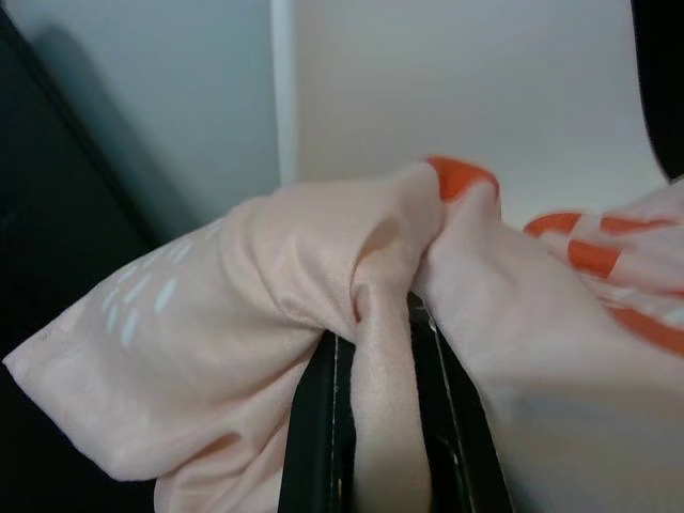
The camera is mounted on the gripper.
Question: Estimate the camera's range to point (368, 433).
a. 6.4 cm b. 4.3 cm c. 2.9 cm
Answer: a. 6.4 cm

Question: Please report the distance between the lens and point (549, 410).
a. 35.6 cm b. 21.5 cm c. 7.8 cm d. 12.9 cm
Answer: c. 7.8 cm

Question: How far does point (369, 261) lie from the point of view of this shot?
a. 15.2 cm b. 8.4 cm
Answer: b. 8.4 cm

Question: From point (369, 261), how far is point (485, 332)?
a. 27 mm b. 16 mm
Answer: a. 27 mm

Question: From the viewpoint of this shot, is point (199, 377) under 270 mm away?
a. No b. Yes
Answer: b. Yes

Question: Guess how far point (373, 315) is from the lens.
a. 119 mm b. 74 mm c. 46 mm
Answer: b. 74 mm

